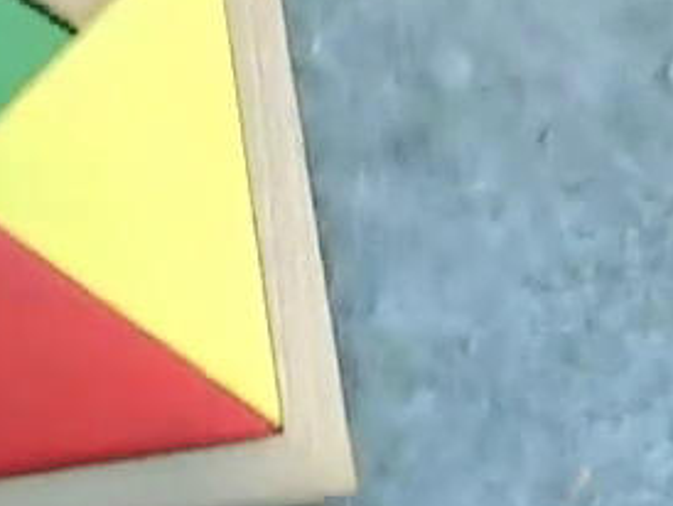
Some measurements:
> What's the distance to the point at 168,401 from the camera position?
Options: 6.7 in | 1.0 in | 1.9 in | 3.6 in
6.7 in
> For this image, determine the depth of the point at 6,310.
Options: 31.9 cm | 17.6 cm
17.6 cm
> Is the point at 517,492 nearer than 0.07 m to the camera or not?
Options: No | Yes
No
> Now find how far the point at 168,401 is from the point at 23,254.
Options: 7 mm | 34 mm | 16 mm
34 mm
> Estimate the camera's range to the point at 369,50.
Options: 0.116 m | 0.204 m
0.204 m
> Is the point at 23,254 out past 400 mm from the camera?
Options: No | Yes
No
